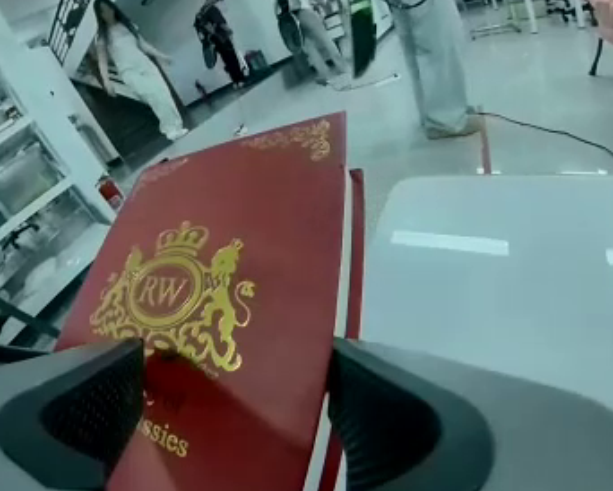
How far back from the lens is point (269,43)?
Around 354.2 cm.
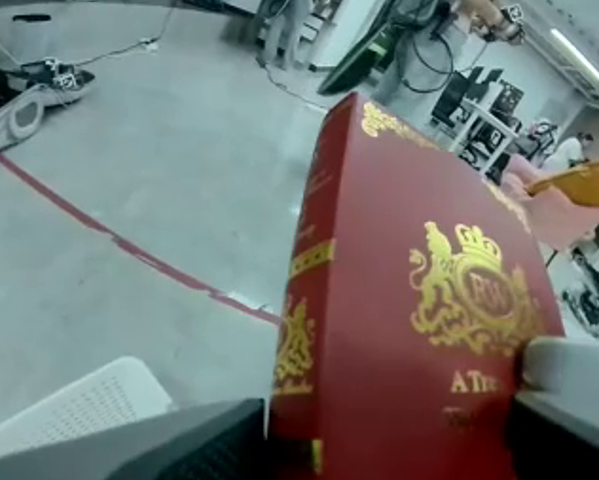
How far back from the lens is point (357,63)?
Around 111.0 cm.
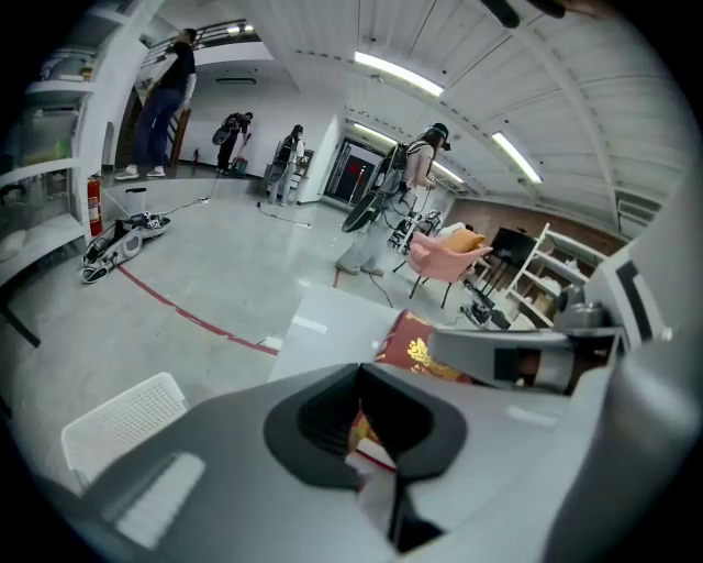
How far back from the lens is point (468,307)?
Around 198.2 cm.
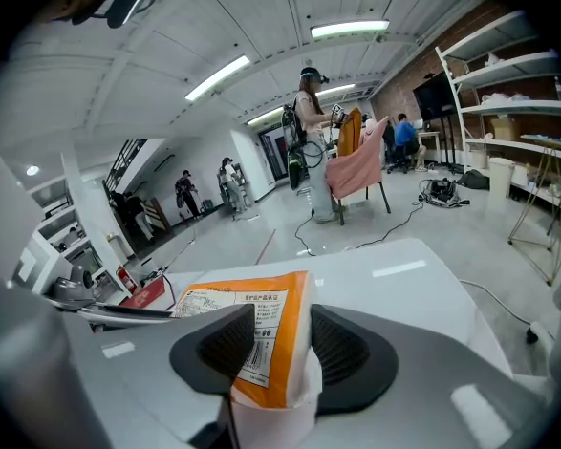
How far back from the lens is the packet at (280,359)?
Around 6.9 cm.
